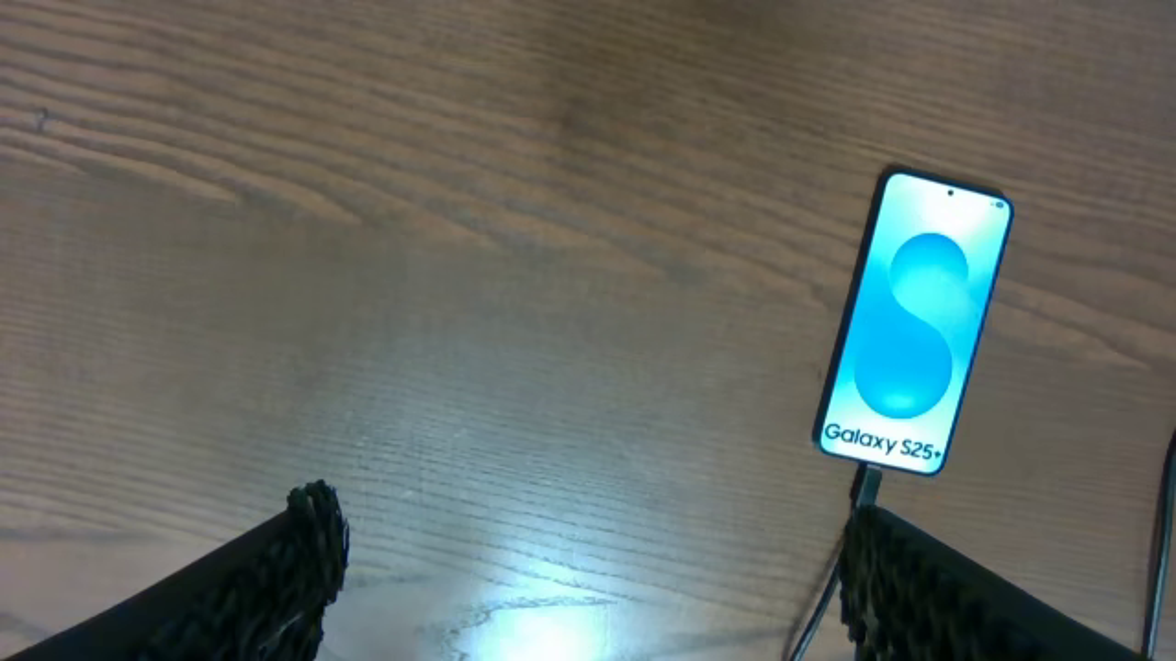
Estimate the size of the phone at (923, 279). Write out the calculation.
Real size ~ 15.8 cm
Edge pixels: (875, 464), (950, 180)
Size in pixels = sqrt((950 - 875)**2 + (464 - 180)**2) = 294 px
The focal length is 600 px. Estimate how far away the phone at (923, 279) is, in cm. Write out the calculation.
Depth = focal length * real size / size in pixels = 600 * 15.8 / 294 = 32.2 cm
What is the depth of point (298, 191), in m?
0.30
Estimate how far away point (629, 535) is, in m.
0.33
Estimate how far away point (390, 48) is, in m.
0.30
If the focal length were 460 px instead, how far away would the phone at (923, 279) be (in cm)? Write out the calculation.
Depth = focal length * real size / size in pixels = 460 * 15.8 / 294 = 24.7 cm
